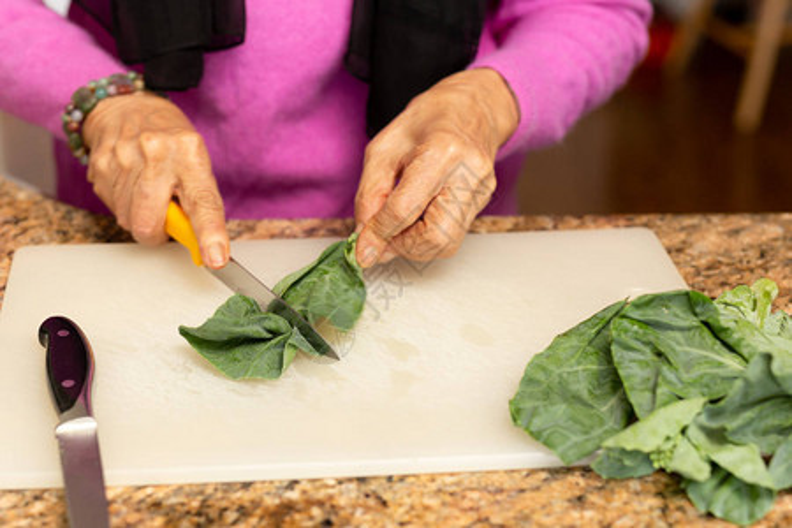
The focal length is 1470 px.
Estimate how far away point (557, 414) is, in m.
0.914
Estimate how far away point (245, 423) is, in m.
0.943
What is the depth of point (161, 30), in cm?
117.6
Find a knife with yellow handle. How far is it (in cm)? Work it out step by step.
Position in the image: (243, 280)
Edge pixels: (166, 217), (338, 358)
Span in the image = sqrt((338 - 166)^2 + (358 - 217)^2) = 222 px
Physical span ≈ 16.1 cm
Distance = focal length * physical span / span in the image = 1470 * 16.1 / 222 = 106.6 cm
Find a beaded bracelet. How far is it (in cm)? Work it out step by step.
Position in the image: (90, 102)
Edge pixels: (67, 139), (129, 73)
Span in the image = sqrt((129 - 67)^2 + (139 - 73)^2) = 91 px
Physical span ≈ 7.2 cm
Distance = focal length * physical span / span in the image = 1470 * 7.2 / 91 = 116.3 cm
